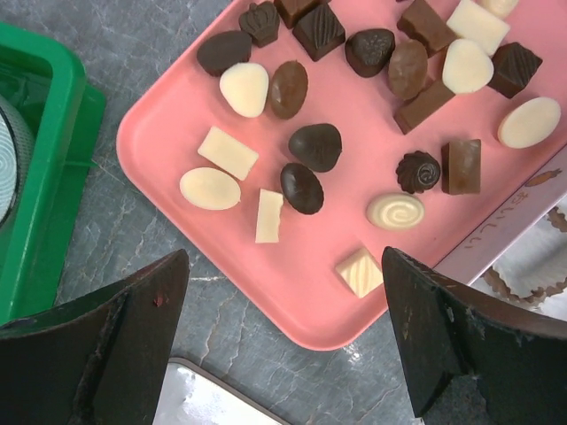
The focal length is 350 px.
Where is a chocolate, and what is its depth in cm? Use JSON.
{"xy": [368, 49], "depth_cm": 22.3}
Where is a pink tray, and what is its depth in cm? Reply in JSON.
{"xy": [288, 278], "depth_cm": 25.1}
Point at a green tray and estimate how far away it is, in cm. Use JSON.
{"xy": [48, 192], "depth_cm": 19.3}
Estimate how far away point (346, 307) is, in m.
0.253
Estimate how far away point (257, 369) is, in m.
0.261
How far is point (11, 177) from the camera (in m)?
0.189
